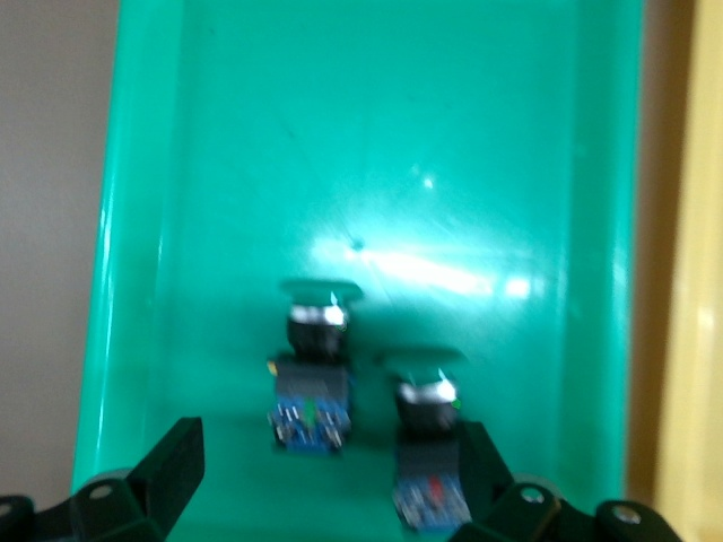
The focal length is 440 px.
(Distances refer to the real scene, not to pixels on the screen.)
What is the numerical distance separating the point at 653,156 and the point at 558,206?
2.04 inches

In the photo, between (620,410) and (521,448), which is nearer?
(620,410)

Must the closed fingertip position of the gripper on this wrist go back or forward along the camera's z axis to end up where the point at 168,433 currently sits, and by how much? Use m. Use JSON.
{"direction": "back", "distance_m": 0.028}

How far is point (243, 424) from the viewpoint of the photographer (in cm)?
22.6

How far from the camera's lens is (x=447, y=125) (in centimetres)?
22.6

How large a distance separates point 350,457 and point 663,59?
25.5 centimetres

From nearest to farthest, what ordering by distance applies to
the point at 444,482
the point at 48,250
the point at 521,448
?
the point at 444,482
the point at 521,448
the point at 48,250

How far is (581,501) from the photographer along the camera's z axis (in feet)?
0.657

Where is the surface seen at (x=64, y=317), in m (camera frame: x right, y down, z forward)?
(-0.163, 0.024, 0.236)

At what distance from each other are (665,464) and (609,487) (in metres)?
0.025

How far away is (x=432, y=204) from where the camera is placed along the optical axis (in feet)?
0.736

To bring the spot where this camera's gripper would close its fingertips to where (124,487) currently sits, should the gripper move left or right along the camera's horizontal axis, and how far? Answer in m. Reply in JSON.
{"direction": "left", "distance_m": 0.049}

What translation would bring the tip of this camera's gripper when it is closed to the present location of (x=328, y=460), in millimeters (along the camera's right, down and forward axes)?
(-8, 36, 58)

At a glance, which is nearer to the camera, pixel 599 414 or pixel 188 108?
pixel 599 414

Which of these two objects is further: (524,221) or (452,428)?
(524,221)

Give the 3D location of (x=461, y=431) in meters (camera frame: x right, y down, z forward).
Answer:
(0.032, 0.052, 0.143)

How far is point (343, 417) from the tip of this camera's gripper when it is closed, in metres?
0.032

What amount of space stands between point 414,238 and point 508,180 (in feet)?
0.187

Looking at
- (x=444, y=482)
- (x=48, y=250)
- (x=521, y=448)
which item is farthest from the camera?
(x=48, y=250)

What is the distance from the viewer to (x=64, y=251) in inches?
9.37

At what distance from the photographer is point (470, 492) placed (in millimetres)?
132

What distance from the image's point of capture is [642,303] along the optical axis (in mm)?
213

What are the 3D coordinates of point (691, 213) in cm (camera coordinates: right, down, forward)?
(14.3, -2.6, 18.9)

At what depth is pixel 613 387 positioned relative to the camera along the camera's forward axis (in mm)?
194

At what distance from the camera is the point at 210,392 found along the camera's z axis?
22.7cm

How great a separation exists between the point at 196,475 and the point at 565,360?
17.1 cm

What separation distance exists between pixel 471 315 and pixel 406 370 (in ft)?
0.155
